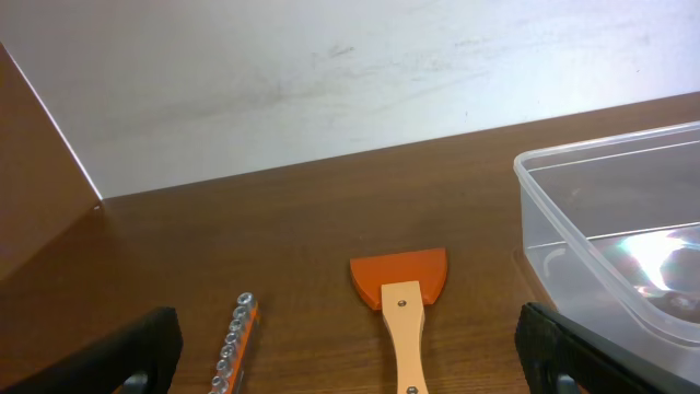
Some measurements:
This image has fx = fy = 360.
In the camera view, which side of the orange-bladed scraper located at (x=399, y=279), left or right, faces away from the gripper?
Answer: right
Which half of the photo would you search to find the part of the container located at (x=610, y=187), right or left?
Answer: right
